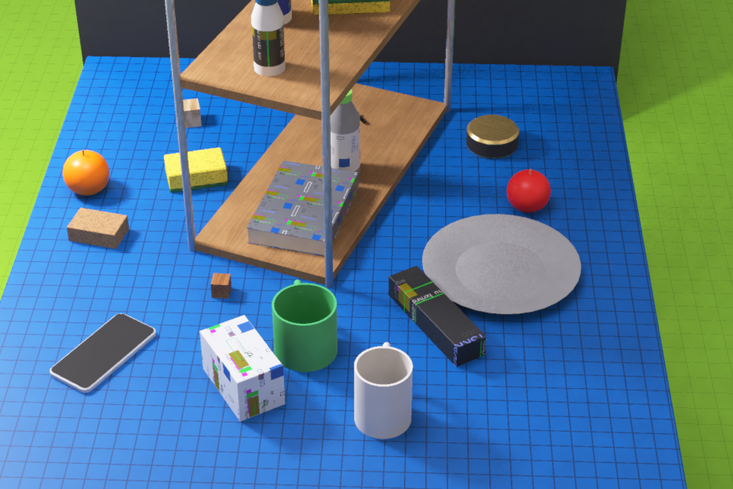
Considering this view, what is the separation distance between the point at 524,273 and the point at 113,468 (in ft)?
2.198

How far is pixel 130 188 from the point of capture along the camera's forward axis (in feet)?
7.676

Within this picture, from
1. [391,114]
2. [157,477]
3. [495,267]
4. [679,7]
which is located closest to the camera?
[157,477]

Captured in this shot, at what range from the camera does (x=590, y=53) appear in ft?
8.583

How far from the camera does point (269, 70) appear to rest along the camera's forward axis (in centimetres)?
203.1

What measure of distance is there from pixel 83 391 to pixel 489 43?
1028 millimetres

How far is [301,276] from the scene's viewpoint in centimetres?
216.2

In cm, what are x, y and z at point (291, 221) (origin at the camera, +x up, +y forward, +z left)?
(3.3, 220.1, 11.1)

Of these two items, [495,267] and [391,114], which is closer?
[495,267]

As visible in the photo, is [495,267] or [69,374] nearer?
[69,374]

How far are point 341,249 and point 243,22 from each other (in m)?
0.361

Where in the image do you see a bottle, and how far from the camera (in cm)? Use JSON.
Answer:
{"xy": [345, 136], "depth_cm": 227.7}

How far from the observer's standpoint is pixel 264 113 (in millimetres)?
2507

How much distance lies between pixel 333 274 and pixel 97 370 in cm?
37.3

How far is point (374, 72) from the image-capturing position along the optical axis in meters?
2.610

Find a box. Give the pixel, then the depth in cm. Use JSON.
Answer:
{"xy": [243, 367], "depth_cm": 191.4}

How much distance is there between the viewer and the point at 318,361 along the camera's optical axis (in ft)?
6.576

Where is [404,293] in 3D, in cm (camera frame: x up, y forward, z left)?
(-6.8, 208.5, -5.3)

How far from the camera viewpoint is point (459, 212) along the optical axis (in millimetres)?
2291
